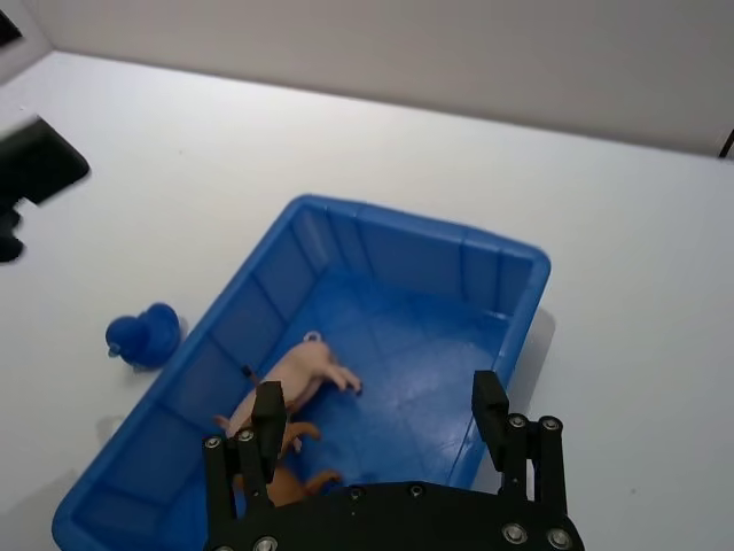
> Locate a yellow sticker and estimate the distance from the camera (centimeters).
Not in frame
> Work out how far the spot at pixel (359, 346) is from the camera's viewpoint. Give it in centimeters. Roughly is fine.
32
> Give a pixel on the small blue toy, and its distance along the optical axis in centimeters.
(145, 335), 33 cm
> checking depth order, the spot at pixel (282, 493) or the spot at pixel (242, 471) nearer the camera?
spot at pixel (242, 471)
